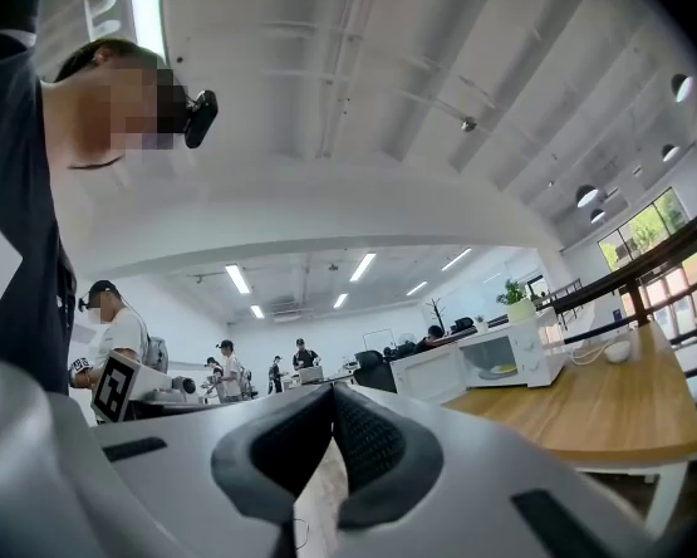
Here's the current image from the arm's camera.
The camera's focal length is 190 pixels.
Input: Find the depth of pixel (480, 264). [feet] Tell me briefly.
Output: Its depth is about 16 feet.
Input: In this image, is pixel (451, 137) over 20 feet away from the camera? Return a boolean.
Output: False
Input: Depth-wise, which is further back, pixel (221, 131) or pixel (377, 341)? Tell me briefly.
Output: Pixel (377, 341), by depth.
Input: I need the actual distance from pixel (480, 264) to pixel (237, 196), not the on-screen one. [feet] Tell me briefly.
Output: About 19 feet, straight-line.
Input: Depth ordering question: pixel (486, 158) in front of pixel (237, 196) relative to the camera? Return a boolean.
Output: False
